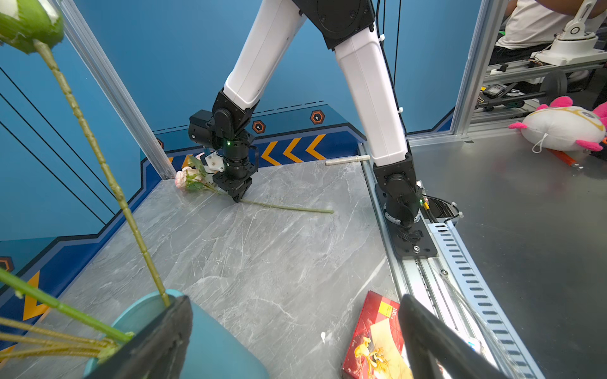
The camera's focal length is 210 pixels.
Is the point at (462, 87) located more distant from the camera compared to the point at (477, 293)? Return a boolean. -> true
Is the point at (89, 267) located more distant from the camera compared to the point at (370, 281)? Return a boolean. -> true
Is the point at (500, 342) located more distant from the camera compared to the point at (129, 193)? Return a boolean. -> false
From where this photo was taken, how far away is the point at (123, 179)? -> 68.3 centimeters
Distance between the point at (129, 193) and the point at (123, 179) please -> 4.7 centimeters
What distance separates the point at (500, 342) from the point at (89, 267)? -> 81.5 centimeters
